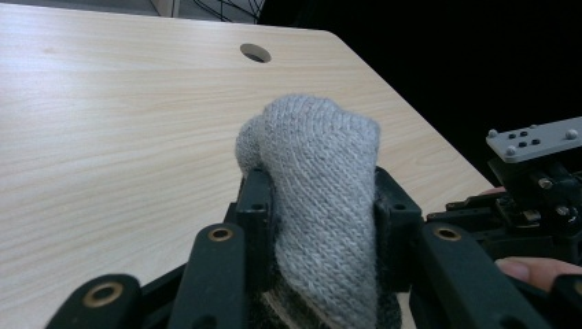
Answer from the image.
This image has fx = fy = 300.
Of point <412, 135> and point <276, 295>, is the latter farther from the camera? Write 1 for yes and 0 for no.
0
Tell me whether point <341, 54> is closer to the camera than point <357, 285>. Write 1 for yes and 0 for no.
0
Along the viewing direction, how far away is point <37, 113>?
24 cm
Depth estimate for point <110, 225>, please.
21 cm
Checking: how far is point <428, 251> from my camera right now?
7 cm
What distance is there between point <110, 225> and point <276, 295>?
18 cm
